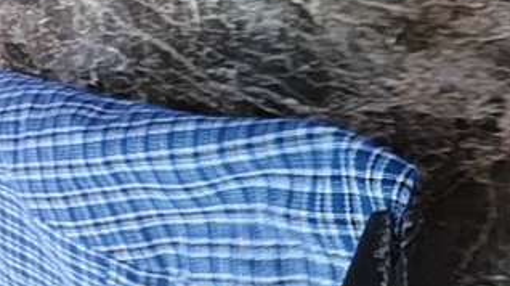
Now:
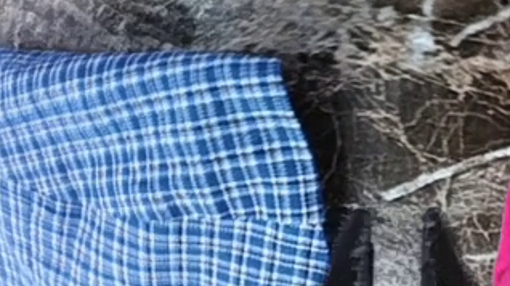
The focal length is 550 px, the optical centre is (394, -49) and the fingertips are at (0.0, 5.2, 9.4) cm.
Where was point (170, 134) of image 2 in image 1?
[283, 218]
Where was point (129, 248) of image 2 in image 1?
out of view
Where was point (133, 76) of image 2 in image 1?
[242, 152]
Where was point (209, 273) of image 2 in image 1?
out of view
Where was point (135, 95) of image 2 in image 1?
[245, 170]
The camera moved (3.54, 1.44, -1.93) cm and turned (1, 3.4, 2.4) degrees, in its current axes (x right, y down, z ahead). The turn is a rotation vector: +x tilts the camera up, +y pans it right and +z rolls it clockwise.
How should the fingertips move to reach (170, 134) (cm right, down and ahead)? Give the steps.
Match in image 1: (283, 218)
Lens distortion: too large to triangulate
Depth by eye ≈ 13.3 cm
Right of the camera ≈ -6.0 cm
Down from the camera ≈ 4.9 cm
Offset = (right, down, depth) − fingertips = (-6.0, 4.9, 13.3) − (0.0, 5.2, 9.4) = (-6.0, -0.3, 3.9) cm
Between the fingers? no
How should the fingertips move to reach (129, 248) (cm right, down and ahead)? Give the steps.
Match in image 1: out of view, so can't triangulate
Depth by eye ≈ 13.7 cm
Right of the camera ≈ -8.1 cm
Down from the camera ≈ 9.0 cm
Offset = (right, down, depth) − fingertips = (-8.1, 9.0, 13.7) − (0.0, 5.2, 9.4) = (-8.1, 3.8, 4.3) cm
Between the fingers? no
